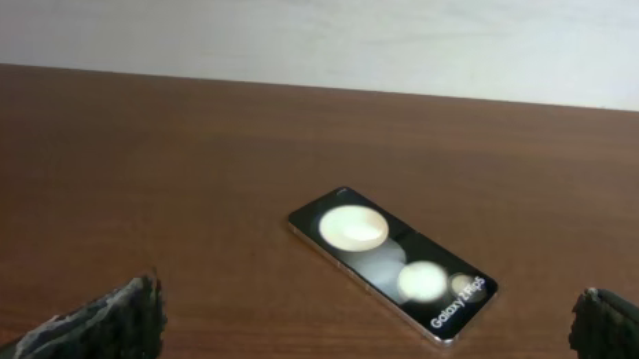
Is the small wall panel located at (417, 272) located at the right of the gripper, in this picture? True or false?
Not visible
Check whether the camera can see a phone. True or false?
True
